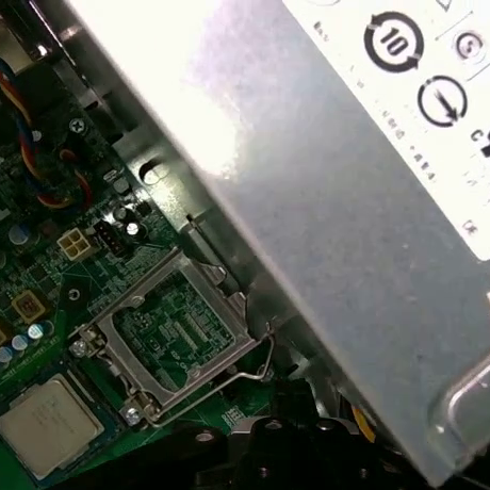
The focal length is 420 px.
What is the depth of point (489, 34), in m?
0.05
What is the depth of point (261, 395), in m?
0.18
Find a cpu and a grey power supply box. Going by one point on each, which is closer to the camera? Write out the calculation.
Cpu: at (45, 427), depth: about 16.9 cm
Grey power supply box: at (380, 192), depth: about 4.5 cm
Depths: 4.5 < 16.9
Closer: grey power supply box
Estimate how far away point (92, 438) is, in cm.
17.1
